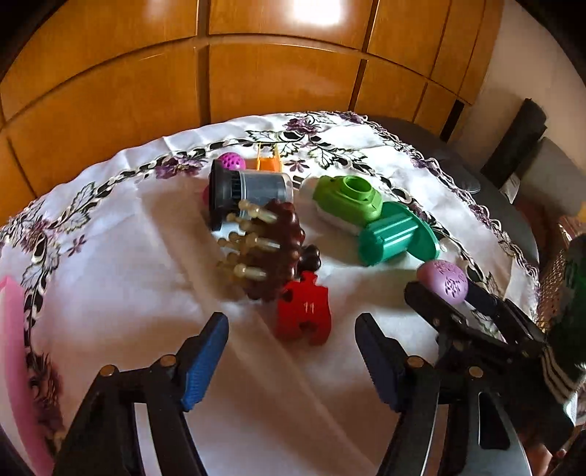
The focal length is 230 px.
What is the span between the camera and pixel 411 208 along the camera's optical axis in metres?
0.24

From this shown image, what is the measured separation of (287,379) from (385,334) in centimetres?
7.6

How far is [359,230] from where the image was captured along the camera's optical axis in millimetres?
187

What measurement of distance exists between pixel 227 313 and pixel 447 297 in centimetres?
15.8

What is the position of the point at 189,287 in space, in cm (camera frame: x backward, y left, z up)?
(-14.5, 7.1, -2.2)

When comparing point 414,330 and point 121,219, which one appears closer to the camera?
point 414,330

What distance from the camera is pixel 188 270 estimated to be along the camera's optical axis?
15.3 cm

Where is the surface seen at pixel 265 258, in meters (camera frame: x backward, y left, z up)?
(-0.122, 0.014, -0.001)

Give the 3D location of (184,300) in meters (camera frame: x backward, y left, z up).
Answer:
(-0.139, 0.072, -0.030)

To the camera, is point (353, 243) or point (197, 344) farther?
point (353, 243)

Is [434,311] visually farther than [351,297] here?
No

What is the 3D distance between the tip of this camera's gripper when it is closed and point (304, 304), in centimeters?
1.2

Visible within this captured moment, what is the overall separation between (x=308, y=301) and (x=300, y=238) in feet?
0.14

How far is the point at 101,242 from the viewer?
15.1 cm

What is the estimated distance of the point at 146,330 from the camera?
0.12 meters

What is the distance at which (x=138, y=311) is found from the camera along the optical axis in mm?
127

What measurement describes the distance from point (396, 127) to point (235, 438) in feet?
2.01

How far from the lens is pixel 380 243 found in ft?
0.52

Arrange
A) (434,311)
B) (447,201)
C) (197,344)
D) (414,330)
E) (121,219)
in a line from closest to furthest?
(197,344), (434,311), (414,330), (121,219), (447,201)

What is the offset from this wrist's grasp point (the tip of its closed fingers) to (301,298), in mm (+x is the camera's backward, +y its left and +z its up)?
(-8, -6, 8)

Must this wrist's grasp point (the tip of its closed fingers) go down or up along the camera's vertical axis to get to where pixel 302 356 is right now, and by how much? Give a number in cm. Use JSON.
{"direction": "down", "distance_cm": 2.7}

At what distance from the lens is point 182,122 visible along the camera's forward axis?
32.2 centimetres

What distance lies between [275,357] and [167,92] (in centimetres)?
41.2

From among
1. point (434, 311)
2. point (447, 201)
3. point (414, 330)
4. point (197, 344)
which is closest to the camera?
point (197, 344)

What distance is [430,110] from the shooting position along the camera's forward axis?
0.67 m

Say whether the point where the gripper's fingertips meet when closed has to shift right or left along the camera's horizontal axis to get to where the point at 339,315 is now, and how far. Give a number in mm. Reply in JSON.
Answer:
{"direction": "right", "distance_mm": 34}
